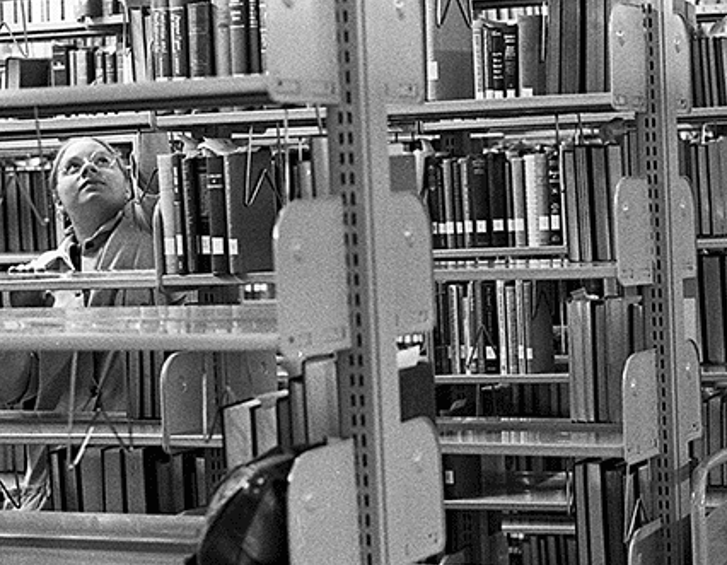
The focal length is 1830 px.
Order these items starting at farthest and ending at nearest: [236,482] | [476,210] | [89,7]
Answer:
1. [89,7]
2. [476,210]
3. [236,482]

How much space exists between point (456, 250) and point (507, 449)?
70 centimetres

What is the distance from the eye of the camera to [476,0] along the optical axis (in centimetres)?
555

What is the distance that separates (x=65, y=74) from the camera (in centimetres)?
603

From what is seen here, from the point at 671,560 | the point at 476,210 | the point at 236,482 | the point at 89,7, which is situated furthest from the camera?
the point at 89,7

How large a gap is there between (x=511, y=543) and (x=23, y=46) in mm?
2606

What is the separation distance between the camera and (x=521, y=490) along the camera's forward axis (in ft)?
17.9

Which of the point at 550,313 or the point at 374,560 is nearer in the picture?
the point at 374,560

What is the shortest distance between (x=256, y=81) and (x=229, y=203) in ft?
4.67

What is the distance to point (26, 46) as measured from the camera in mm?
6889

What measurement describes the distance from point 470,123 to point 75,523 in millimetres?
2387

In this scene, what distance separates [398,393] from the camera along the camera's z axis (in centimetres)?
308

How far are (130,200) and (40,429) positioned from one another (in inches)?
28.8

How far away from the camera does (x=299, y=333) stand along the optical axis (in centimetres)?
287

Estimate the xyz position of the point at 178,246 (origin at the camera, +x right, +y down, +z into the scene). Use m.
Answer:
(-0.45, -0.09, 4.48)

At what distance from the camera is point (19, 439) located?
523 centimetres

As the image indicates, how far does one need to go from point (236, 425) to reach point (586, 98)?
111 cm

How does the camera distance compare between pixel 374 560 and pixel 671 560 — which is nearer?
pixel 374 560

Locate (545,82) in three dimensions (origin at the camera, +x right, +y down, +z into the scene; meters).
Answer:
(0.46, -0.50, 4.58)

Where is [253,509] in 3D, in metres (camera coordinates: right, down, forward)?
(-0.17, 0.35, 2.88)

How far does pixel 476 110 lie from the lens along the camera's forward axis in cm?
442

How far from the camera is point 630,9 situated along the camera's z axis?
4.12 meters

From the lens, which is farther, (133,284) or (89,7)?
(89,7)
